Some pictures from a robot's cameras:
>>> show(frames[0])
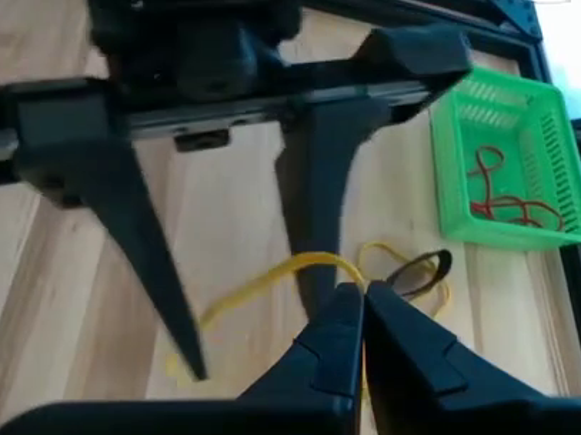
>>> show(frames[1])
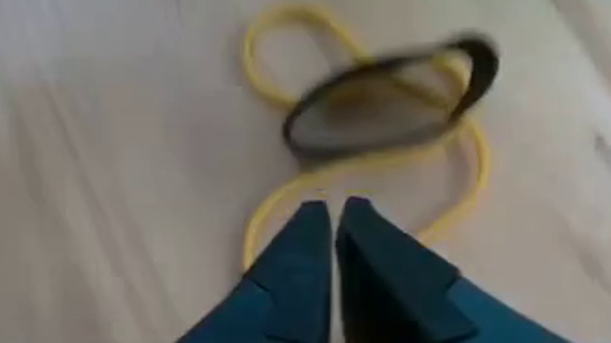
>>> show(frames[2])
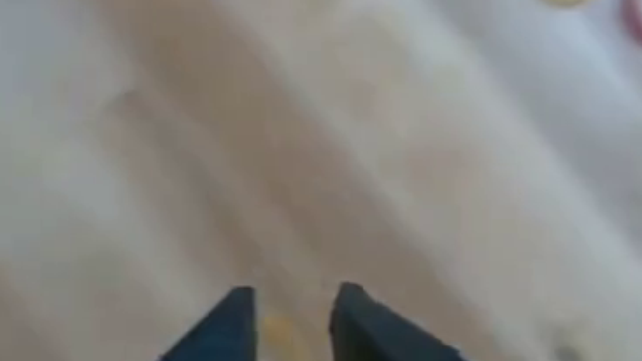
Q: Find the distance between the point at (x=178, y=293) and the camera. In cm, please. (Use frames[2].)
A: Roughly 17.6 centimeters from the viewpoint.
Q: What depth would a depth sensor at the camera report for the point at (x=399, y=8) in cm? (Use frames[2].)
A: It's about 20.7 centimeters away.
